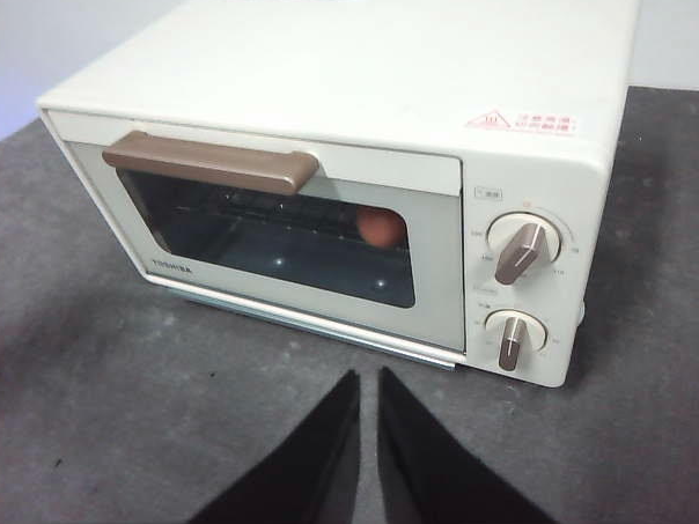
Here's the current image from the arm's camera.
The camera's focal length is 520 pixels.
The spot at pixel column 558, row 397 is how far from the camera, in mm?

363 millimeters

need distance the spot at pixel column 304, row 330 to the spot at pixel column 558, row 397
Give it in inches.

7.8 inches

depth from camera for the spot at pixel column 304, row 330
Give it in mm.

429 millimeters

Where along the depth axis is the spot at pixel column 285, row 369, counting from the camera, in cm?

41.8 centimeters

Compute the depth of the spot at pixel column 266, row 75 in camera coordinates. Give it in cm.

33.2 centimeters

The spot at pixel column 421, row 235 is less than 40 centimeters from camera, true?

yep

